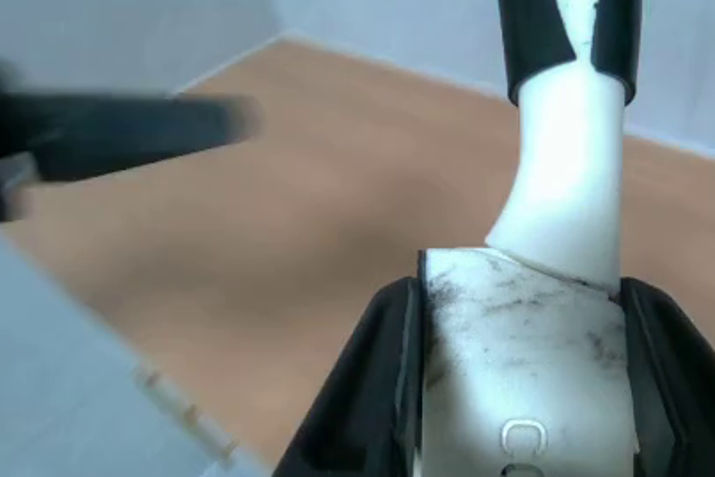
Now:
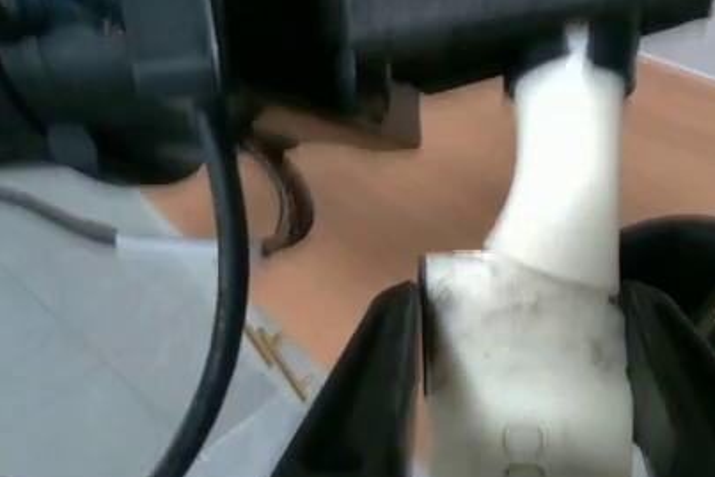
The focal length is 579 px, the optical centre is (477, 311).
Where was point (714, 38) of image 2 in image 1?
hidden
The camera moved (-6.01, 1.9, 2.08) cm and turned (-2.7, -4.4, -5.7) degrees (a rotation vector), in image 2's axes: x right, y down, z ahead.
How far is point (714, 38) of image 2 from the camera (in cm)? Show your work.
Same point in image 1: hidden, so can't triangulate
Estimated depth ≈ 67.9 cm
